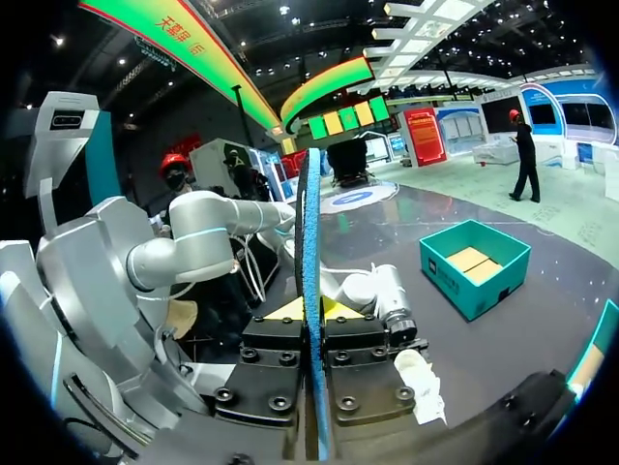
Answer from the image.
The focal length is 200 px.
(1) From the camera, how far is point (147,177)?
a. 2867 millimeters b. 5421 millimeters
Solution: b.
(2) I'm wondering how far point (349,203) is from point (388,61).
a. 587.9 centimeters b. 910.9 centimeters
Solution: a.
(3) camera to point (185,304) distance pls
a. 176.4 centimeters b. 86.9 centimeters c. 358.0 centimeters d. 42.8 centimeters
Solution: a.
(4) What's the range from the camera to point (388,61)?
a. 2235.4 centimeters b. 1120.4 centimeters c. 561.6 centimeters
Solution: c.
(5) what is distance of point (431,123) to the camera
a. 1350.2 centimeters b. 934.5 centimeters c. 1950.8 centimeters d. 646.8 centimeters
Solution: d.
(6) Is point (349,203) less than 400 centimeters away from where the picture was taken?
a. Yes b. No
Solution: b.
